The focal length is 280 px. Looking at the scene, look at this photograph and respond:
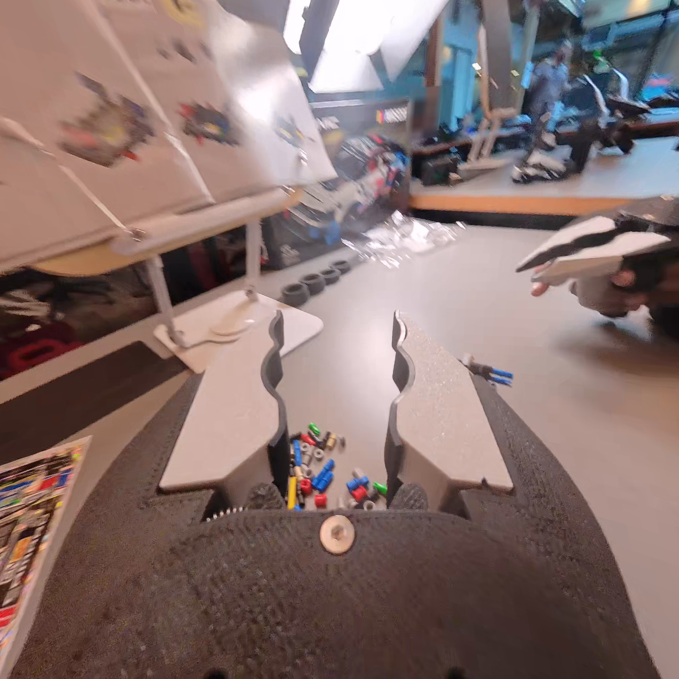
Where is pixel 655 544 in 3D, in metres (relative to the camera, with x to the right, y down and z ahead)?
(0.180, 0.117, 0.163)

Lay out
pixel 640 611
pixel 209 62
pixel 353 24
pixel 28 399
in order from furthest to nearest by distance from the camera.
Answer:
pixel 353 24 > pixel 28 399 > pixel 209 62 > pixel 640 611

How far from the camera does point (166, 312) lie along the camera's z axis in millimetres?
332

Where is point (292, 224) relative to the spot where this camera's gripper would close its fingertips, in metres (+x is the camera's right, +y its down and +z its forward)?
(-0.093, -0.212, 0.410)

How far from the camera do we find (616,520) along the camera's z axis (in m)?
0.174

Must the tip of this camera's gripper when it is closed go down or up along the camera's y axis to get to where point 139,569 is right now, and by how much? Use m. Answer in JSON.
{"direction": "down", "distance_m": 0.054}

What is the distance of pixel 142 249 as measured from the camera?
0.246 m

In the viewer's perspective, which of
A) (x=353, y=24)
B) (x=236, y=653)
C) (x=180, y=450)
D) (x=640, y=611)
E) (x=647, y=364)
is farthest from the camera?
(x=353, y=24)

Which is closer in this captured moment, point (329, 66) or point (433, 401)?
point (433, 401)

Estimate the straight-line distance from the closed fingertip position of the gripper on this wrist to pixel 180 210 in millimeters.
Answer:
208

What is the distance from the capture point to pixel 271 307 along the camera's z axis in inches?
17.77

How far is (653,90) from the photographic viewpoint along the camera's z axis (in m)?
3.394

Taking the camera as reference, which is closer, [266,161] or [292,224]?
[266,161]

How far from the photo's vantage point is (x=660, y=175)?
2.059 ft

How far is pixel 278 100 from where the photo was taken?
1.251 feet

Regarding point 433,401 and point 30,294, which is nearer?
point 433,401

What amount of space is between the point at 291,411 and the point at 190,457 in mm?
213

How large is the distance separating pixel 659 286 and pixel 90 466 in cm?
53.4

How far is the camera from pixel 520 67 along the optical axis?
4.678m

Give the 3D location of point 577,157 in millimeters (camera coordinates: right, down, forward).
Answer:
(607, -464, 726)

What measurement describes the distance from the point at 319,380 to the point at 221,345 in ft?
0.512

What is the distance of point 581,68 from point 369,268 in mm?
6269

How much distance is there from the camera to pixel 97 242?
8.90 inches

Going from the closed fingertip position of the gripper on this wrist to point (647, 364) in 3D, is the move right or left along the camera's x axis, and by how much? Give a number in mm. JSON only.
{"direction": "right", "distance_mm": 295}

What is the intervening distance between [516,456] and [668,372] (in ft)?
1.063

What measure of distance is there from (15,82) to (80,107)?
0.108 feet

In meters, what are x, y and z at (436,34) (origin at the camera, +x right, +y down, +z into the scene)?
(1.444, -4.520, 4.222)
